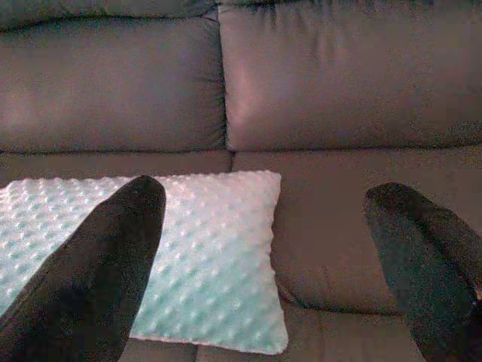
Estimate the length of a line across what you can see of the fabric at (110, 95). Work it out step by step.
Real size ≈ 25.2 cm
Edge pixels: (107, 19), (113, 150)
Size in the image = sqrt((113 - 107)^2 + (150 - 19)^2) = 131 px
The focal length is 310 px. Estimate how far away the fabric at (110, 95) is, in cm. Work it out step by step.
Depth = focal length * real size / size in the image = 310 * 25.2 / 131 = 59.6 cm
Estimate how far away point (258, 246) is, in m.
0.344
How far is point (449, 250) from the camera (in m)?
0.064
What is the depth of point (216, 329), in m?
0.305
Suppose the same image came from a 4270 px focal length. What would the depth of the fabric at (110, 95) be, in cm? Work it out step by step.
Depth = focal length * real size / size in the image = 4270 * 25.2 / 131 = 821.4 cm
